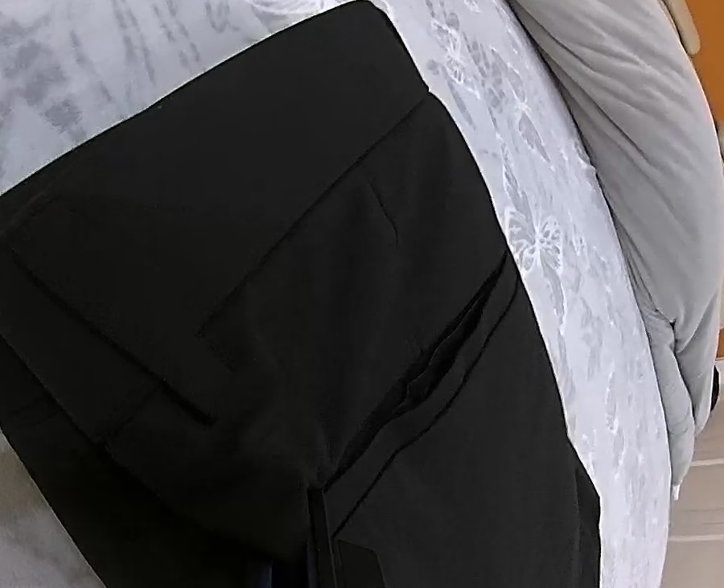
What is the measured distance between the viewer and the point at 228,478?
108 millimetres

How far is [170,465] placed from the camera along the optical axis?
0.335ft

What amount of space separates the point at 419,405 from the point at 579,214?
518mm

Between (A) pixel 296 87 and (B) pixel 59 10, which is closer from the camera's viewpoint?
(B) pixel 59 10

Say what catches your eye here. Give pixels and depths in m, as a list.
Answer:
- black pants (257, 278): 0.138 m
- plain grey duvet (627, 110): 0.715 m

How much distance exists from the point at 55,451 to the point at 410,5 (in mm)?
375

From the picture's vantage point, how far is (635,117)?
71.7 cm

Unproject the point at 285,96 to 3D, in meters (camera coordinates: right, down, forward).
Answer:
(-0.025, -0.071, 0.168)

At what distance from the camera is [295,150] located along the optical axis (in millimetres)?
163

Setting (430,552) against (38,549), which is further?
(430,552)

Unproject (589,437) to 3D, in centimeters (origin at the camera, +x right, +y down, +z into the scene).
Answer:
(22.8, 13.1, 44.3)

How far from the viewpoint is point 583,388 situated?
17.70 inches

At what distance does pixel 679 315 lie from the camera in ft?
3.105

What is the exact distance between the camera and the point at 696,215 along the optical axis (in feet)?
2.550

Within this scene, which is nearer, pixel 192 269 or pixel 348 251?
pixel 192 269

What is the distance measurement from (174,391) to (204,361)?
1.2 centimetres

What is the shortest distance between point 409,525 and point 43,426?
0.440 feet

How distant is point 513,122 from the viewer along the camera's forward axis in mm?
458
